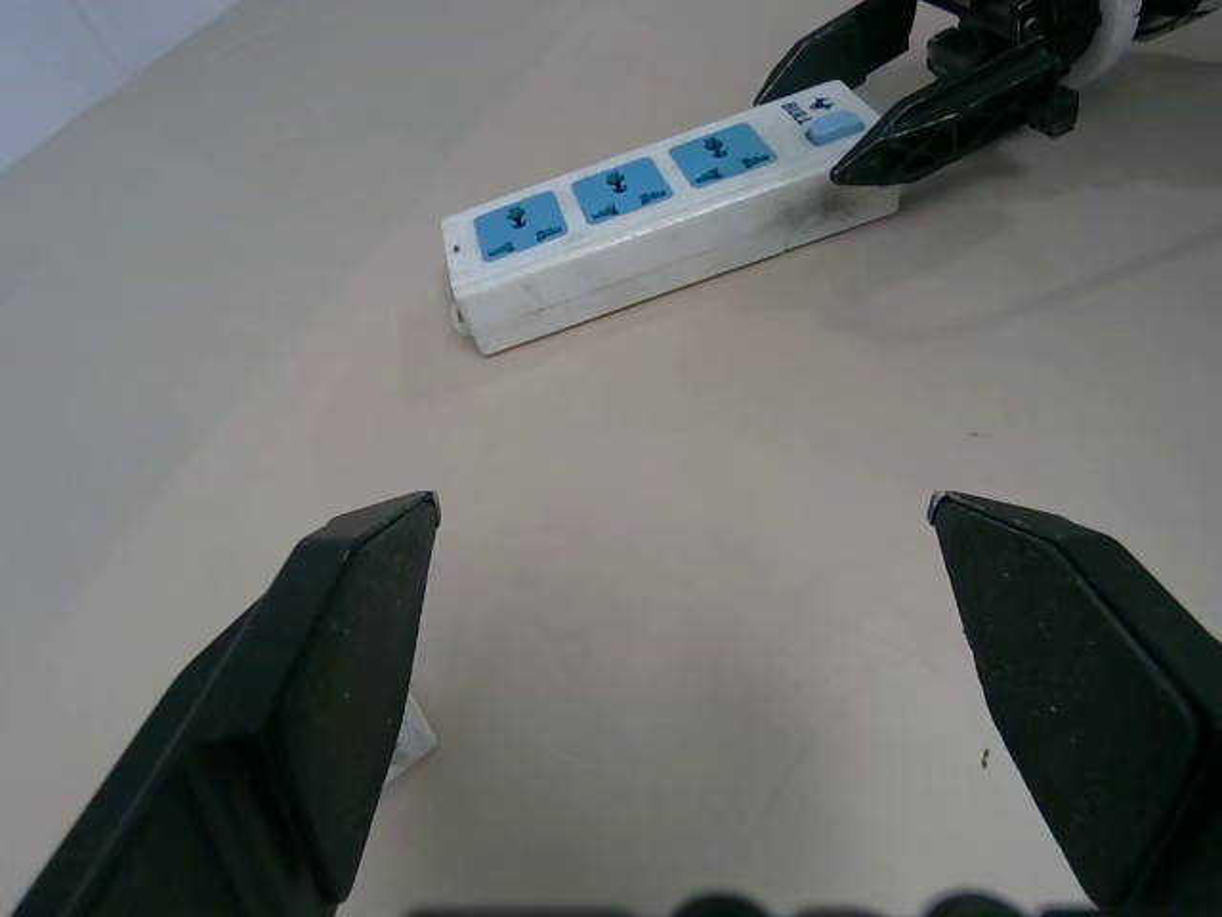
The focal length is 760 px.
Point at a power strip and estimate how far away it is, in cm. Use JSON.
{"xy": [707, 201], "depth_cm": 28.0}
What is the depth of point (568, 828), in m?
0.190
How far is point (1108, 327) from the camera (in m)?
0.249
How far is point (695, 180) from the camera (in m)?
0.288
